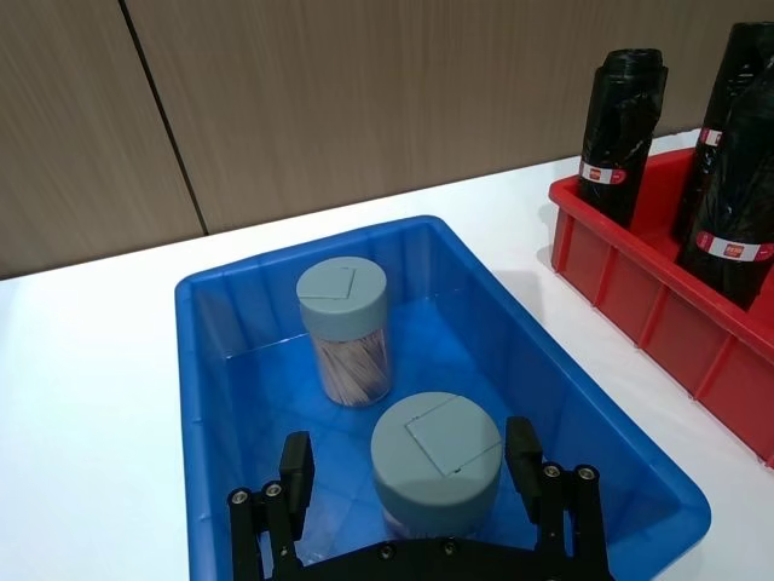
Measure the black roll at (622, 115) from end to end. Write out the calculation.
True size: about 10.2 cm
Edges: (603, 212), (637, 48)
Size in pixels = sqrt((637 - 603)^2 + (212 - 48)^2) = 167 px
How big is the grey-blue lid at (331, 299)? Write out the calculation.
True size: about 4.3 cm
Edges: (300, 301), (386, 296)
Size in pixels = sqrt((386 - 300)^2 + (301 - 296)^2) = 86 px
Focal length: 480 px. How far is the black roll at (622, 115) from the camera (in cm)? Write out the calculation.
Distance from the camera = focal length * true size / size in pixels = 480 * 10.2 / 167 = 29.3 cm
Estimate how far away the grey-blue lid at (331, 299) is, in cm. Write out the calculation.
Distance from the camera = focal length * true size / size in pixels = 480 * 4.3 / 86 = 24.0 cm
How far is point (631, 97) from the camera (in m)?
0.282
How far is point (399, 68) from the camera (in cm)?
43.2
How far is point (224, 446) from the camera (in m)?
0.222
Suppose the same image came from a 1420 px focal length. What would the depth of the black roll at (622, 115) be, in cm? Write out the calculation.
Distance from the camera = focal length * true size / size in pixels = 1420 * 10.2 / 167 = 86.7 cm
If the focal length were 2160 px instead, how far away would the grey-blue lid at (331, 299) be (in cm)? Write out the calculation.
Distance from the camera = focal length * true size / size in pixels = 2160 * 4.3 / 86 = 108.0 cm
